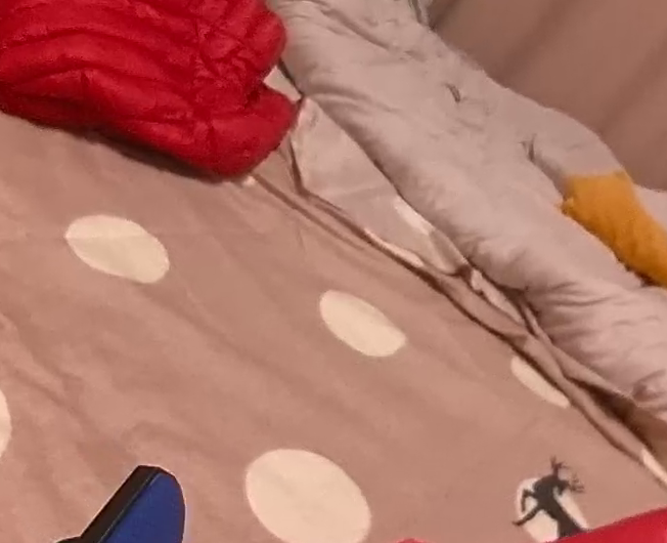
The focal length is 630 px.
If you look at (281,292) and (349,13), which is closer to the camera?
(281,292)

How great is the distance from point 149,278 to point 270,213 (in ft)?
0.512

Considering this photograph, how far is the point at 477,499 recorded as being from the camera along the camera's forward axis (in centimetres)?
36.8

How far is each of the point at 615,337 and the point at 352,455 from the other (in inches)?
13.08

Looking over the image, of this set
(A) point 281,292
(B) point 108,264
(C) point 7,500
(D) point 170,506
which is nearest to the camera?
(D) point 170,506

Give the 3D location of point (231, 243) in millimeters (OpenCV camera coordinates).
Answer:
(-74, -20, 453)

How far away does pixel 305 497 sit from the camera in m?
0.304

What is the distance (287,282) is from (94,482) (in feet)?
0.756

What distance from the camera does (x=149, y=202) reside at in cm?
43.7

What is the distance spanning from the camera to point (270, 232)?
0.493m

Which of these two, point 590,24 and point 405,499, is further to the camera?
point 590,24

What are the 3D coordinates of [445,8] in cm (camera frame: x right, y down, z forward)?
(26.2, -66.6, 148.6)

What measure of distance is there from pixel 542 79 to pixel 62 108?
122.1 centimetres

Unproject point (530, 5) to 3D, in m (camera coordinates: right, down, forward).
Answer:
(0.449, -0.644, 1.371)

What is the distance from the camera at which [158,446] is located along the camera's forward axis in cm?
28.3

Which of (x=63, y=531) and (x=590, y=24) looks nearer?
(x=63, y=531)

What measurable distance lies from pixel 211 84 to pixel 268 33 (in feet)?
0.325

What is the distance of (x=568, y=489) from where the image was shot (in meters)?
0.420

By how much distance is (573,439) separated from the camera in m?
0.476

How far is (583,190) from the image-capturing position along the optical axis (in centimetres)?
84.6

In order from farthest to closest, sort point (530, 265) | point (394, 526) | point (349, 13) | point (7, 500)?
point (349, 13) > point (530, 265) > point (394, 526) > point (7, 500)

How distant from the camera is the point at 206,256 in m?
0.424

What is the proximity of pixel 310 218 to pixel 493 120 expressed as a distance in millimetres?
604
